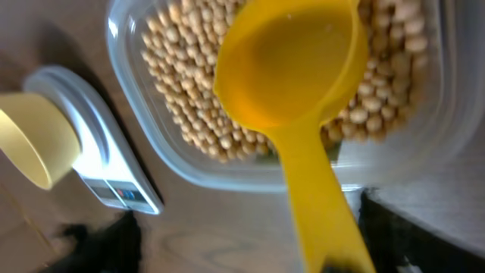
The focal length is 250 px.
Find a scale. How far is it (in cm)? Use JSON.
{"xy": [107, 167], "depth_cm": 32.0}
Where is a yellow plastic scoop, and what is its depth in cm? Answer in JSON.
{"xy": [293, 50], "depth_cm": 11.2}
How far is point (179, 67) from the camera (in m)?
0.145
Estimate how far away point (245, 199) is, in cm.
25.6
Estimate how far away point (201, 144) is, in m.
0.158
